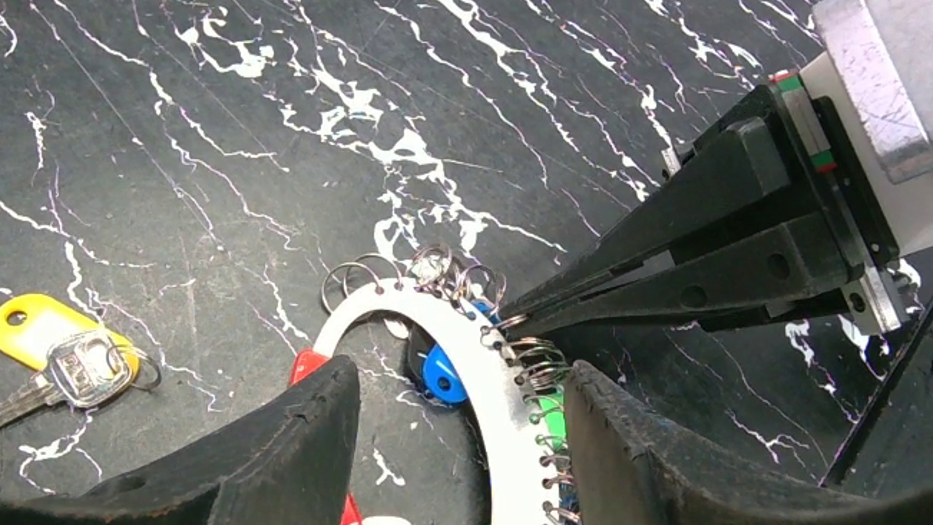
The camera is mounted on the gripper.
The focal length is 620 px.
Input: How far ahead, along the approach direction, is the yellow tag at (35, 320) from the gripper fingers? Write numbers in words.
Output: Forty-two millimetres
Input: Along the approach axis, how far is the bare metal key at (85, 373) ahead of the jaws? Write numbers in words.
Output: Twenty-six millimetres
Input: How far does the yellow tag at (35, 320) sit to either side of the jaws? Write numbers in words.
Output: One hundred forty-one millimetres left
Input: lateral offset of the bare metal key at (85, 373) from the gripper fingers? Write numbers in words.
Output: One hundred twenty-two millimetres left
